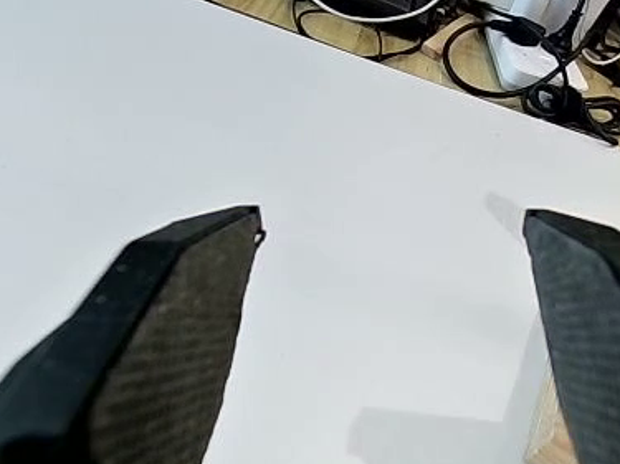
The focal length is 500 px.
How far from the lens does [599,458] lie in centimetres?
6.7

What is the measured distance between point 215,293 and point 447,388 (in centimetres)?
19.9

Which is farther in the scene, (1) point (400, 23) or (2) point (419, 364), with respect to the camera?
(1) point (400, 23)

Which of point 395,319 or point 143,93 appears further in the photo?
point 143,93

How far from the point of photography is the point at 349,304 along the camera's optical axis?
0.27 meters

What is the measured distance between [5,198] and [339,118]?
8.20 inches

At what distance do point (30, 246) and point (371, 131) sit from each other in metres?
0.22

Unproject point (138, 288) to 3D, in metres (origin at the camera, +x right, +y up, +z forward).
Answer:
(-0.022, -0.007, 0.069)

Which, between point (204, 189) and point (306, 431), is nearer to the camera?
point (306, 431)

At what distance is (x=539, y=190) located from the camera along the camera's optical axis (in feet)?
1.22

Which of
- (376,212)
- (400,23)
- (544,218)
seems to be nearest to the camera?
(544,218)

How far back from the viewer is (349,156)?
0.35m

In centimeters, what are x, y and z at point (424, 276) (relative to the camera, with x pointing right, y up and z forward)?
(6.8, -2.7, 29.2)

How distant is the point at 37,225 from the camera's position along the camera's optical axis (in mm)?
267

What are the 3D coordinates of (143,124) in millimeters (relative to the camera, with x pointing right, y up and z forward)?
(-100, 66, 326)

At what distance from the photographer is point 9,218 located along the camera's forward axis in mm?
267

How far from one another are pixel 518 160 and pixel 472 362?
201 mm

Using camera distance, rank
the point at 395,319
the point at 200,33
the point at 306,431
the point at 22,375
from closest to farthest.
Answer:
the point at 22,375
the point at 306,431
the point at 395,319
the point at 200,33

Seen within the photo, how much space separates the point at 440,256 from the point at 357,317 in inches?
2.95

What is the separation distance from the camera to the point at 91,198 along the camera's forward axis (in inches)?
11.14

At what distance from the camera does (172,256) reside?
0.07m

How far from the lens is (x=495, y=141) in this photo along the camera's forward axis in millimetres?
401

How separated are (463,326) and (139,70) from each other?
27.1 cm
